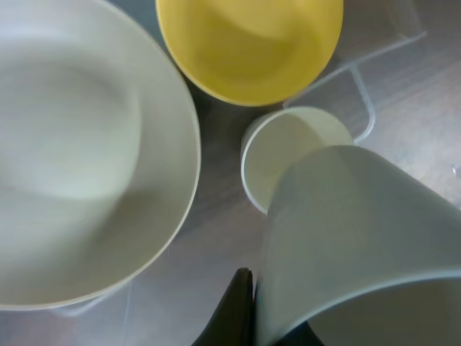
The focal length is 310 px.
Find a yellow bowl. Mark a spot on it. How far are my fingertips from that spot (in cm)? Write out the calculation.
Where the fingertips would meet: pixel (258, 284), depth ≈ 9.5 cm
Yellow bowl: pixel (251, 46), depth ≈ 24.0 cm
Forward = object depth - fingertip depth = 24.0 - 9.5 = 14.5 cm
Right of the fingertips ≈ -0.7 cm
Down from the fingertips ≈ -13.2 cm
Total distance = sqrt(forward^2 + right^2 + down^2) = sqrt(14.5^2 + (-0.7)^2 + (-13.2)^2) = 19.6 cm
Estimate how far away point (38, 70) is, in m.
0.216
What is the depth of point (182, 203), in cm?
21.9
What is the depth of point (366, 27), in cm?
28.2
